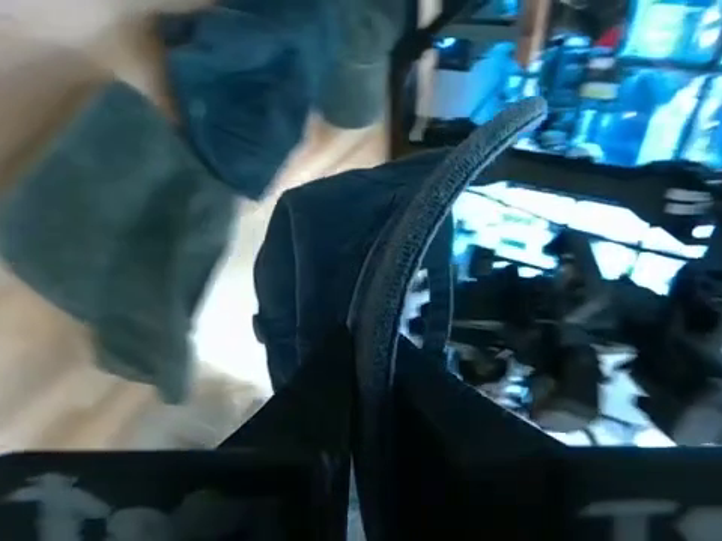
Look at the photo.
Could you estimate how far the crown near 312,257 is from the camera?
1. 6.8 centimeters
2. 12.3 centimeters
2. 12.3 centimeters
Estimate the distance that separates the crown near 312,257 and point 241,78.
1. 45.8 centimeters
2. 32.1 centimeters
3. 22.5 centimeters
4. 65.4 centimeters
2. 32.1 centimeters
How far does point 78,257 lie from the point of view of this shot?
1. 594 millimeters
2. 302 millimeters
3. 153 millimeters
2. 302 millimeters
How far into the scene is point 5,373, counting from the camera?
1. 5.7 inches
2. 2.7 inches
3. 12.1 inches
3. 12.1 inches
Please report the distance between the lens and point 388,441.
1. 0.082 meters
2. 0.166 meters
1. 0.082 meters
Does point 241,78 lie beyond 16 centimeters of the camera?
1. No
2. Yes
2. Yes
